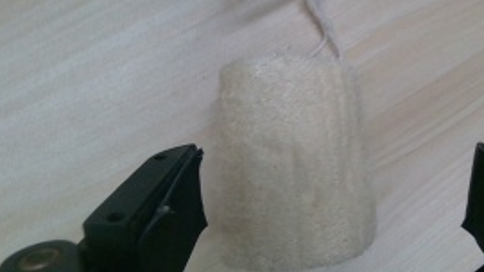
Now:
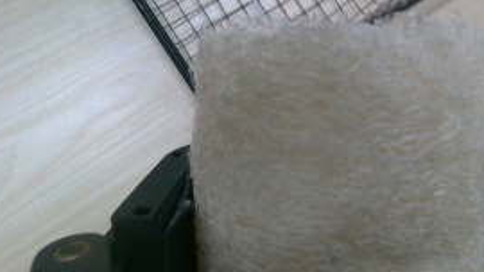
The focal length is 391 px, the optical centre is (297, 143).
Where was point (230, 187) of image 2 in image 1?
moved
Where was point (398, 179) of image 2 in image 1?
moved
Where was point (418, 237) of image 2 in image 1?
moved
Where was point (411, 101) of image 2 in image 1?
moved
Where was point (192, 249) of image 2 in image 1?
on the gripper
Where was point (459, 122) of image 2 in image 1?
moved
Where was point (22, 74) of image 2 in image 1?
out of view
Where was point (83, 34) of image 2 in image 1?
out of view
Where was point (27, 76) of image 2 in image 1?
out of view
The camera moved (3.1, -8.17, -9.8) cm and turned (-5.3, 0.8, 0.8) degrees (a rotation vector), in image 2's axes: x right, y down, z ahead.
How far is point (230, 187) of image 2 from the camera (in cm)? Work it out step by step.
Match in image 1: it moved, so can't triangulate
Depth ~ 6.7 cm
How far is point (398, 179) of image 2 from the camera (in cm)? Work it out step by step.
Match in image 1: it moved, so can't triangulate
Depth ~ 6.3 cm
